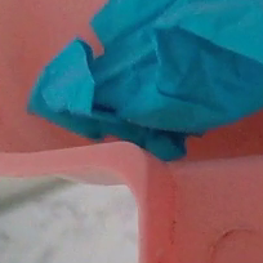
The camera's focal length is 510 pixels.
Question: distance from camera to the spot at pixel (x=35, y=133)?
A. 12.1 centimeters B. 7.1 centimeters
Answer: A

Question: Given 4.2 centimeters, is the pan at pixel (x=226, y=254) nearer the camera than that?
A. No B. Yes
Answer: A

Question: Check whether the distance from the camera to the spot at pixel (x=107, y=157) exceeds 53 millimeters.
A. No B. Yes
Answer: B

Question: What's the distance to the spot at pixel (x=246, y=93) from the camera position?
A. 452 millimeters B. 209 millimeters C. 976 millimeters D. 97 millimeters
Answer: D

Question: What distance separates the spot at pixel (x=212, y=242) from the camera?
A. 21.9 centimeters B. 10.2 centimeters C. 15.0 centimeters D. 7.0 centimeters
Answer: D

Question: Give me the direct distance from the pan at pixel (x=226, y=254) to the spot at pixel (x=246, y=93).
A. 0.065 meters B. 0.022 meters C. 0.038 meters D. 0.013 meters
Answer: C

